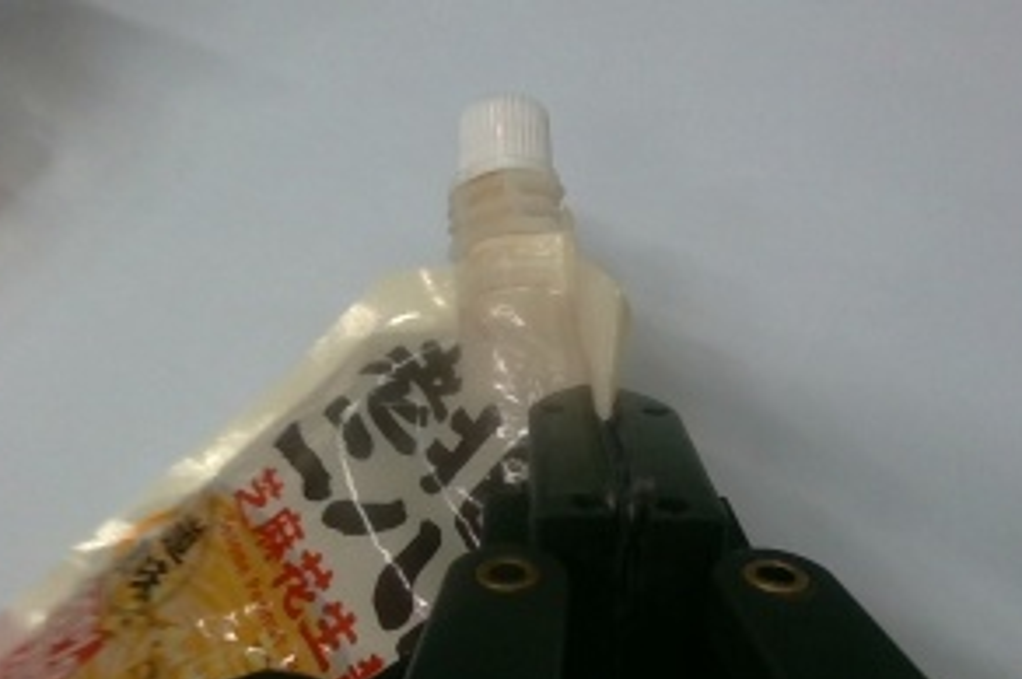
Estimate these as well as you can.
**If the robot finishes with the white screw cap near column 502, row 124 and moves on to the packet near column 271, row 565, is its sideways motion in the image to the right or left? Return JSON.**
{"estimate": "left"}

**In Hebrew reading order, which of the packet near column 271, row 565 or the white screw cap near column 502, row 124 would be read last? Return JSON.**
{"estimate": "the packet"}

